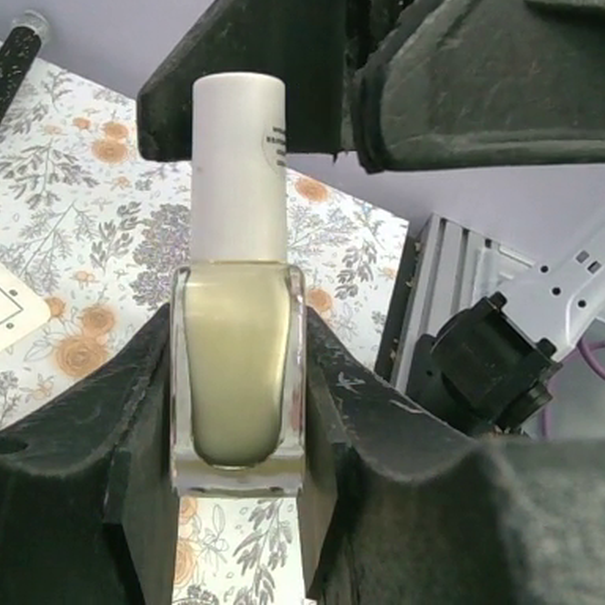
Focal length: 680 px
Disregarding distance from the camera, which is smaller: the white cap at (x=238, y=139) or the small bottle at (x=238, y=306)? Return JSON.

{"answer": "white cap"}

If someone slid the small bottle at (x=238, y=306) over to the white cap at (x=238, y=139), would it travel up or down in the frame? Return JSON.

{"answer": "up"}

